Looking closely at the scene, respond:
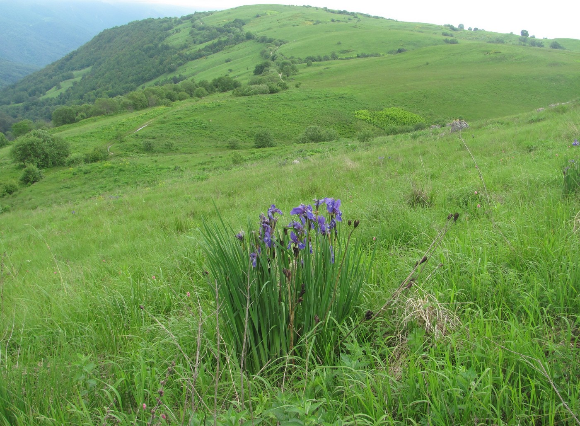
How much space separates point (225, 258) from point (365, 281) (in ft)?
3.67

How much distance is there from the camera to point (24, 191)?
33094 millimetres

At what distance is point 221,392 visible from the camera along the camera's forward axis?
1.67m

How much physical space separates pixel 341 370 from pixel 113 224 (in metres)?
7.12

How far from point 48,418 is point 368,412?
149 cm

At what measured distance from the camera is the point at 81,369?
1841 millimetres

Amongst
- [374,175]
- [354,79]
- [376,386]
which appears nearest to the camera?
[376,386]

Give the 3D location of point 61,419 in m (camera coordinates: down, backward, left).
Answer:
(1.01, -1.54, 1.11)

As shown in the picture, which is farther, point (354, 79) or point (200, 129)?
point (354, 79)

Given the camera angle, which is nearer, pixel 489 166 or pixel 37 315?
pixel 37 315

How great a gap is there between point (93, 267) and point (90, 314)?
171 centimetres

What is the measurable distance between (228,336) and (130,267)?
7.92 feet

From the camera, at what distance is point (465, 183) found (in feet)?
15.1

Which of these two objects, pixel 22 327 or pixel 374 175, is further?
pixel 374 175

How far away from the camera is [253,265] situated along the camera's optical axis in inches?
69.7

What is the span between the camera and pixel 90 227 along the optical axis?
7.64 m

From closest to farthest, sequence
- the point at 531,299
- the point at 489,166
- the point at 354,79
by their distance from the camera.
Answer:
1. the point at 531,299
2. the point at 489,166
3. the point at 354,79

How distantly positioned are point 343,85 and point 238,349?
7461cm

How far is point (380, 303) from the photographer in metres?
2.15

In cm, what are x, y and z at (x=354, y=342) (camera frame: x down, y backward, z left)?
(72, -174, -36)

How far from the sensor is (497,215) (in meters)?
3.15

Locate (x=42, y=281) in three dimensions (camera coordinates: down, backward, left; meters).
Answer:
(0.84, -3.83, 3.01)

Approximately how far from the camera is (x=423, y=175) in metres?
5.93
